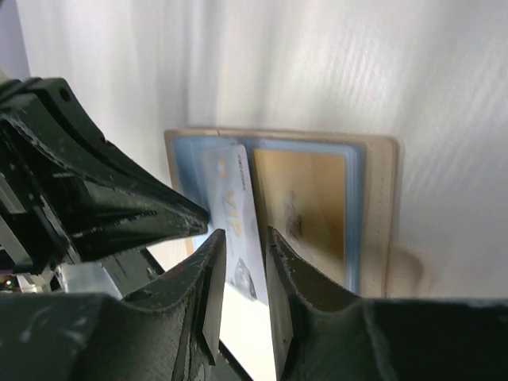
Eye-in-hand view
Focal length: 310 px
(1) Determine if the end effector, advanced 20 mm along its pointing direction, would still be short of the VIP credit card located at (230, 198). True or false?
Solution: True.
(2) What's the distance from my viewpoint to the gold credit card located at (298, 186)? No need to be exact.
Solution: 149 mm, roughly.
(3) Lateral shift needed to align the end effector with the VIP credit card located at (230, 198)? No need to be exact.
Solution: About 9 mm left.
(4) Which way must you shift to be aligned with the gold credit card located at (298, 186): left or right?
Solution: Right for the gold credit card located at (298, 186).
